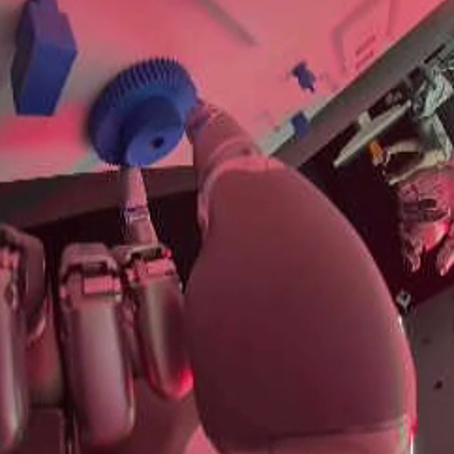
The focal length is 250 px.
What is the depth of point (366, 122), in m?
1.301
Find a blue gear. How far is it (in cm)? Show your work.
Pixel: (141, 115)
Endpoints: (95, 146), (191, 81)
Size in the image = sqrt((191 - 95)^2 + (146 - 81)^2) = 116 px
Real size: about 5.6 cm
Depth = focal length * real size / size in the image = 250 * 5.6 / 116 = 12.1 cm
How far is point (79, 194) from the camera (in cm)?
18.5
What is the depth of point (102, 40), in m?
0.086
